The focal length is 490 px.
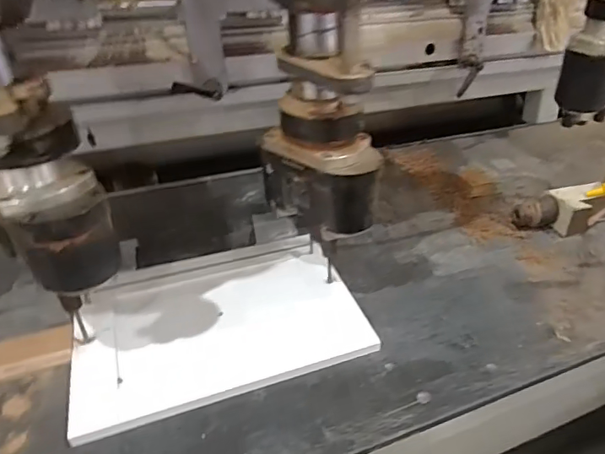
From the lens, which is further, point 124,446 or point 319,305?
point 319,305

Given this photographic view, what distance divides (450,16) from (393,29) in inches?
3.81

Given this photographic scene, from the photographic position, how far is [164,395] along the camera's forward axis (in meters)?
0.46

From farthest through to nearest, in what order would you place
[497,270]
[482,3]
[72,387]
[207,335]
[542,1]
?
[542,1]
[482,3]
[497,270]
[207,335]
[72,387]

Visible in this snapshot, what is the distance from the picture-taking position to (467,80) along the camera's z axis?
0.82m

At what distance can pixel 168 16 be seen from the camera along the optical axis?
0.72 metres

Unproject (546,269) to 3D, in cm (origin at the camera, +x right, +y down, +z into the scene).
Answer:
(30.9, 5.4, 58.4)

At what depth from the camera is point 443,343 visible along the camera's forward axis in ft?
1.64

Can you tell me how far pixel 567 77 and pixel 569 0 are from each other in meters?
0.32

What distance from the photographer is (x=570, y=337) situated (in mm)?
500

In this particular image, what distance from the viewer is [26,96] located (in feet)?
1.23

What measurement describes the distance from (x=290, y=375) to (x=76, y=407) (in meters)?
0.19

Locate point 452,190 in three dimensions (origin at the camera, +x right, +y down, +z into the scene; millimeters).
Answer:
(243, -59, 763)

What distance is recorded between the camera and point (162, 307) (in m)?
0.56

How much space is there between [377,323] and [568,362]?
0.20 meters

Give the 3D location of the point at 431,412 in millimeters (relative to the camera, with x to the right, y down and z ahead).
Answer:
(120, 171, 432)

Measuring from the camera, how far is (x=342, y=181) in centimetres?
47.9

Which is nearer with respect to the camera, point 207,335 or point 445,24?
point 207,335

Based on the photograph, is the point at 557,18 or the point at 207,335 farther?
the point at 557,18

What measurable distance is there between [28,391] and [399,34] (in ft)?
2.38

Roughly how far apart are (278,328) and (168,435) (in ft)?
0.50

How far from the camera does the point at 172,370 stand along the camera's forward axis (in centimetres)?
48.6

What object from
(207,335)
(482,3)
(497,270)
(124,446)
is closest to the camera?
(124,446)
